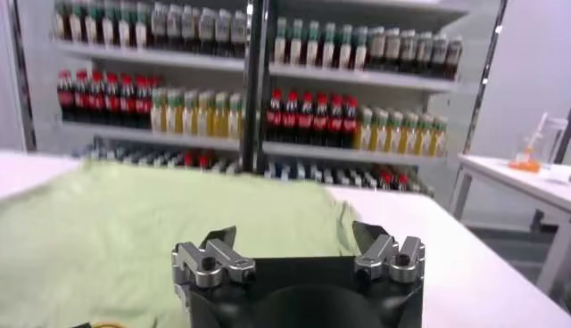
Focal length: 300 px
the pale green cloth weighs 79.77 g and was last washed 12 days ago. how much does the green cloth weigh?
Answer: it weighs 79.77 g.
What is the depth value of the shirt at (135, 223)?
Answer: 33.0 cm
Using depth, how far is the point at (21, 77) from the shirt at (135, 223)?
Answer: 142.2 cm
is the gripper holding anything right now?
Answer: no, it looks empty
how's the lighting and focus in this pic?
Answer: bright, but a bit soft and blurry
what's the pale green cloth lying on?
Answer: it's spread out on a white tabletop.
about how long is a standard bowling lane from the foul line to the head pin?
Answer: it's 60 feet, or about 18.3 metres.
